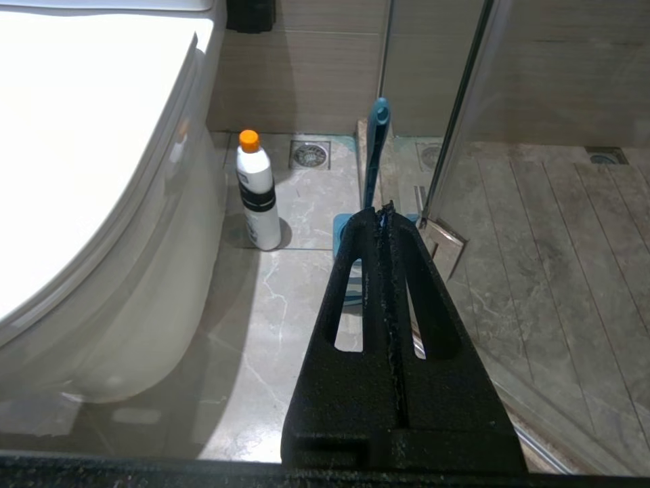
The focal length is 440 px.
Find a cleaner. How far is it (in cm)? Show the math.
Position in the image: (258, 189)
Edge pixels: (240, 193), (274, 187)
Apparent size = sqrt((274 - 240)^2 + (193 - 187)^2) = 35 px
Actual size: about 6.1 cm
Depth = focal length * actual size / apparent size = 440 * 6.1 / 35 = 76.7 cm
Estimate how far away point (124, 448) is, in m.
0.67
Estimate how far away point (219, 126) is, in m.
1.09
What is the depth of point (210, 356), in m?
0.76
